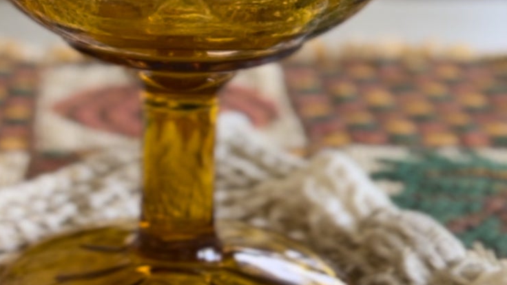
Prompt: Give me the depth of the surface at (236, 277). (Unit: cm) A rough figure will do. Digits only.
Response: 33

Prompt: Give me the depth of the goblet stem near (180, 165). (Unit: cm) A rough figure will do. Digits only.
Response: 33

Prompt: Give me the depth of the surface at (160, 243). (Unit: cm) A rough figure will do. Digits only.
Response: 34

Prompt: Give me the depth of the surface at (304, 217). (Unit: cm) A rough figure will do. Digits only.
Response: 37

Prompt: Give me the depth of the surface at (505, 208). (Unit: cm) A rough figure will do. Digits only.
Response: 37

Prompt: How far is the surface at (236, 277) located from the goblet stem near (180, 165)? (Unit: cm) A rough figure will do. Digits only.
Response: 2

